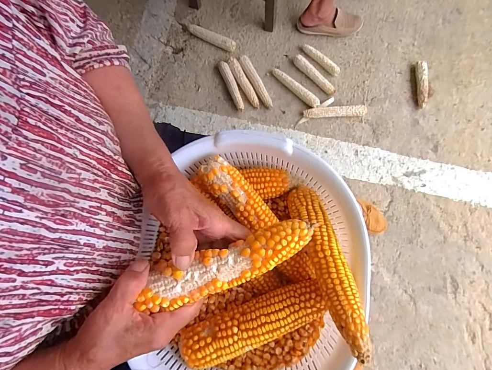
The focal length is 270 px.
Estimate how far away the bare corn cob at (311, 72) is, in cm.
91.0
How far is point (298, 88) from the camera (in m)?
0.882
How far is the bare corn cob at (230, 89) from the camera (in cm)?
88.5
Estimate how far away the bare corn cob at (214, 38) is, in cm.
92.6
